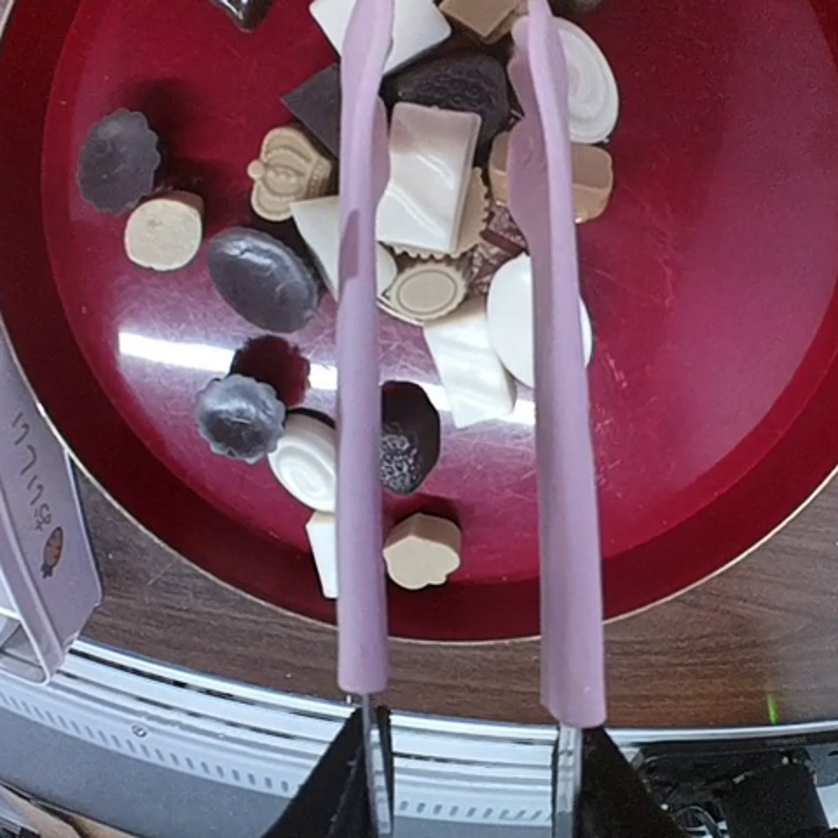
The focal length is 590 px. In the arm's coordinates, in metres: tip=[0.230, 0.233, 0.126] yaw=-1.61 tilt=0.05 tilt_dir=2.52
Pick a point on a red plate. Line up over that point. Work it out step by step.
Red plate: at (758, 254)
Spot straight below the gripper: (477, 425)
Offset right in the picture ~ 0.090 m
Offset up in the picture ~ 0.060 m
Picture right, in the arm's axes = (cos(yaw), sin(yaw)) = (cos(-1.61), sin(-1.61)) = (-0.039, -0.999)
Picture up, in the arm's axes = (-sin(yaw), cos(yaw)) = (0.999, -0.039)
Move = offset right * picture right + offset up * picture up = 0.090 * (-0.039, -0.999) + 0.060 * (0.999, -0.039) = (0.056, -0.092) m
New position = tip + move = (0.230, 0.233) + (0.056, -0.092) = (0.286, 0.141) m
Distance to move = sqrt(0.056**2 + (-0.092)**2) = 0.108 m
Lined up to begin with (within 0.02 m)? 0.108 >= 0.02, so no
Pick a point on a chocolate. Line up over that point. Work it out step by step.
Chocolate: at (262, 278)
Spot straight below the gripper: (477, 425)
Offset right in the picture ~ -0.058 m
Offset up in the picture ~ 0.057 m
Picture right, in the arm's axes = (cos(yaw), sin(yaw)) = (cos(-1.61), sin(-1.61)) = (-0.039, -0.999)
Picture up, in the arm's axes = (-sin(yaw), cos(yaw)) = (0.999, -0.039)
Move = offset right * picture right + offset up * picture up = -0.058 * (-0.039, -0.999) + 0.057 * (0.999, -0.039) = (0.059, 0.056) m
New position = tip + move = (0.230, 0.233) + (0.059, 0.056) = (0.289, 0.289) m
Distance to move = sqrt(0.059**2 + 0.056**2) = 0.081 m
Lined up to begin with (within 0.02 m)? 0.081 >= 0.02, so no
